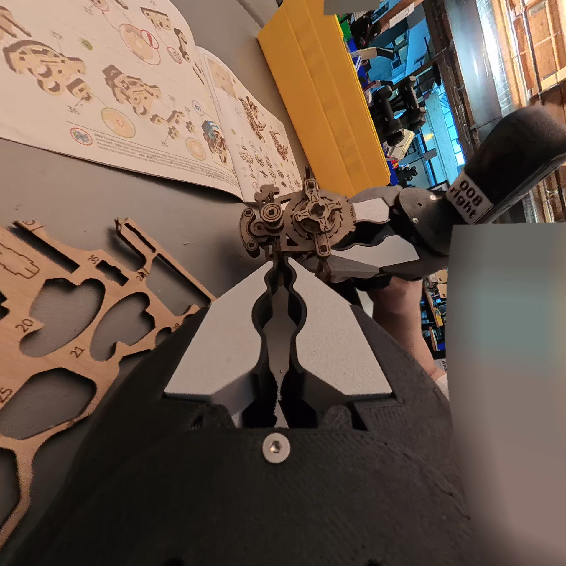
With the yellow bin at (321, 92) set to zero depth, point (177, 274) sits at -20.8 centimeters.
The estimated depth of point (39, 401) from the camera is 7.3 centimeters.
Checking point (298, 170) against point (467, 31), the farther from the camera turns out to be point (467, 31).
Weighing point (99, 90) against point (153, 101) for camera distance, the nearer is point (99, 90).
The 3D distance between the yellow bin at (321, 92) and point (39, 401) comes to 42.3 centimeters.
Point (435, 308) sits 423.4 centimeters from the camera.
